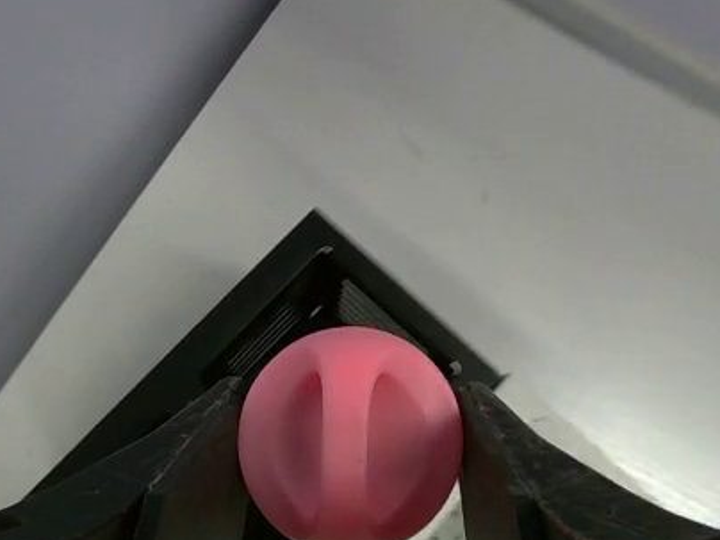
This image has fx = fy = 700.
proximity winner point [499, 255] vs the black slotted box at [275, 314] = black slotted box at [275, 314]
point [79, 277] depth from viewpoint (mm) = 438
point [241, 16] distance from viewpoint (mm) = 479
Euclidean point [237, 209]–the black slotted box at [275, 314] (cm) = 15.2
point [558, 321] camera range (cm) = 42.8
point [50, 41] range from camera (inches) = 12.9
